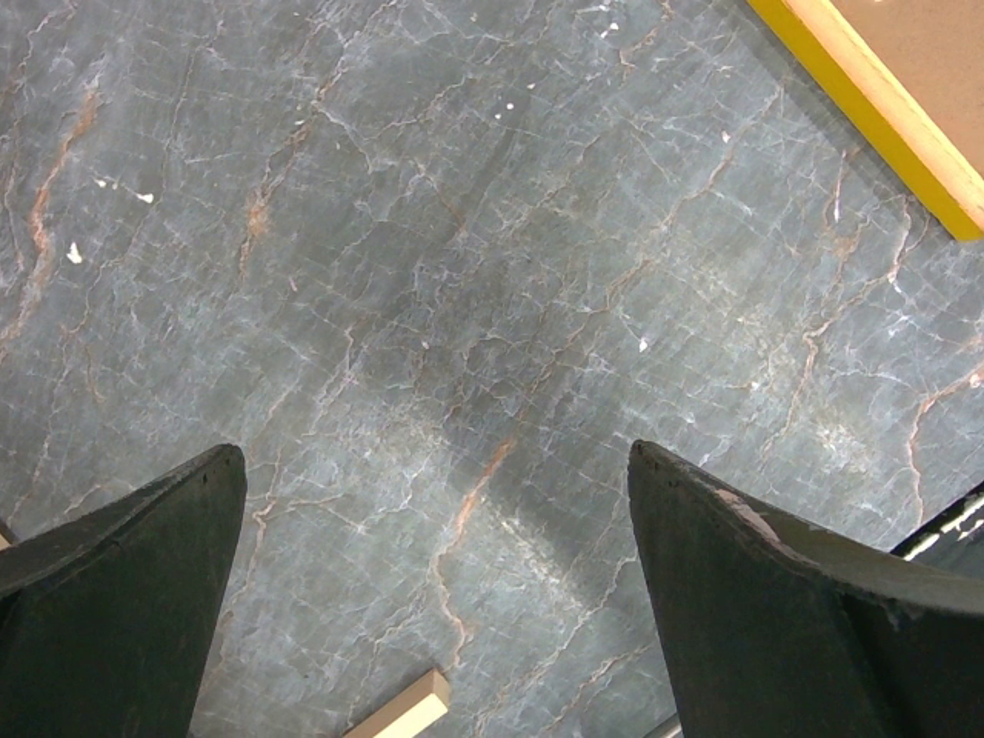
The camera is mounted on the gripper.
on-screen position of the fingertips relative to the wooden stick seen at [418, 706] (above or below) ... above
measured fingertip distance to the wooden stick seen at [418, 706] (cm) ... 22.9
